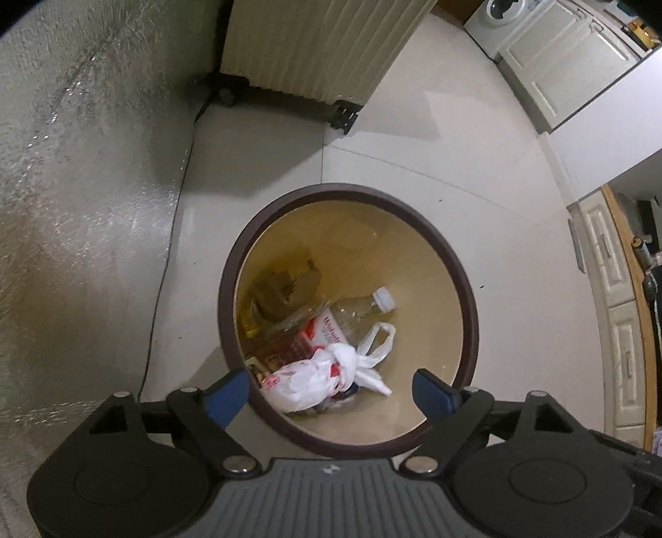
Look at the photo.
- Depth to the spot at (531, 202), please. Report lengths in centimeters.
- About 91.5 centimeters
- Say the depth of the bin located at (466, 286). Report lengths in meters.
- About 0.301 meters
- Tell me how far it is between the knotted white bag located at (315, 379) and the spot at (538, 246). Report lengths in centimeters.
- About 92.8 centimeters
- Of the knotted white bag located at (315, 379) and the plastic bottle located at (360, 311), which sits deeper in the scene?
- The plastic bottle
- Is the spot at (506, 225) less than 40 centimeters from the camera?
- Nope
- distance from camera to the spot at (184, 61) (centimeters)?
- About 29.1 centimeters
